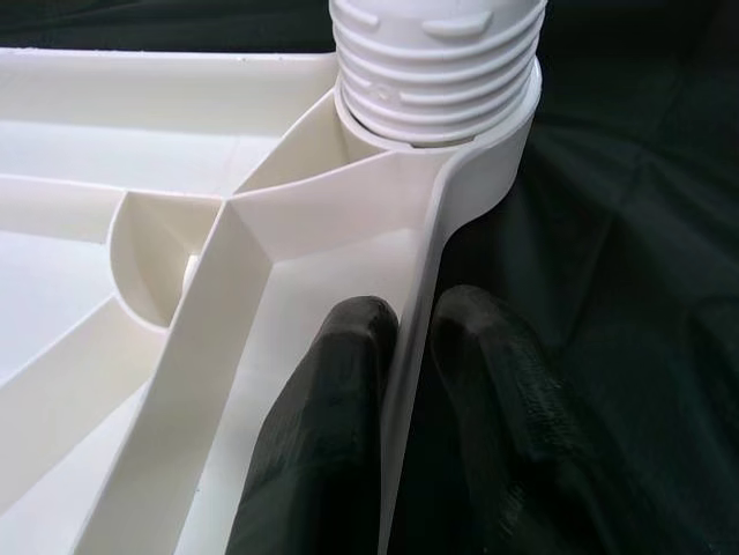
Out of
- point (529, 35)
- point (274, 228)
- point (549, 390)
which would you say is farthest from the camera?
point (274, 228)

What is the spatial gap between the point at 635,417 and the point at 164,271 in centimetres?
14.6

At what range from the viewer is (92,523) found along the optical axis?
97 millimetres

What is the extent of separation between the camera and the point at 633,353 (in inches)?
4.99

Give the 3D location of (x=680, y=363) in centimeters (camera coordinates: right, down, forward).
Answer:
(8.3, 2.2, 12.4)

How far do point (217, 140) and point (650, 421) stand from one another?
190 millimetres

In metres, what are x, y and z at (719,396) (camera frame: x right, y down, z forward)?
(0.089, 0.029, 0.117)

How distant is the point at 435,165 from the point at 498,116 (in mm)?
21

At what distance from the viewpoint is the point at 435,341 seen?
3.62 inches

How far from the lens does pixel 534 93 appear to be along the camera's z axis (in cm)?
13.4

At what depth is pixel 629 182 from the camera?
160mm

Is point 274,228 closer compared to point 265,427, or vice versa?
point 265,427

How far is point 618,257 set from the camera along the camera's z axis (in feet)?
0.477

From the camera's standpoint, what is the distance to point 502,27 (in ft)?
0.345

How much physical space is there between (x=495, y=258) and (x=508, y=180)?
0.083ft

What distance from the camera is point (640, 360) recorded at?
0.125 meters

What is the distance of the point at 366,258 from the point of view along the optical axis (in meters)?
0.154

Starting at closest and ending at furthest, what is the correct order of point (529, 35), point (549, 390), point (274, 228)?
point (549, 390) → point (529, 35) → point (274, 228)

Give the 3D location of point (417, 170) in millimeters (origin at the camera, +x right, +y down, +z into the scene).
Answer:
(13, -31, 133)

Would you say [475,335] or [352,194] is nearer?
[475,335]

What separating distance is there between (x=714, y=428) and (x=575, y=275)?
52mm

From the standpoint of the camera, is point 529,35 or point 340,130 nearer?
point 529,35
